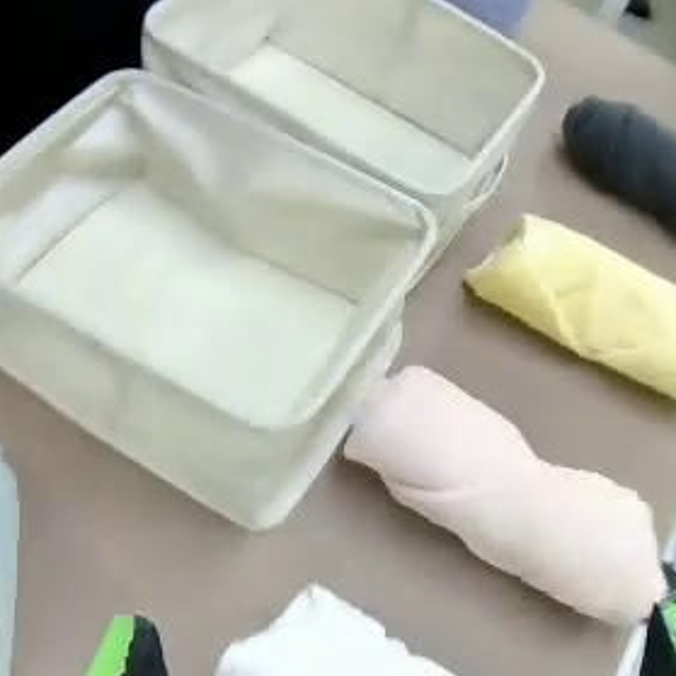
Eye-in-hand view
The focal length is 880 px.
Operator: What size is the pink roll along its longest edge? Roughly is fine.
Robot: 24 centimetres
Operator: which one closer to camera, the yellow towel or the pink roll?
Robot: The pink roll
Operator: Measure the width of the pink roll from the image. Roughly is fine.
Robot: 8 centimetres
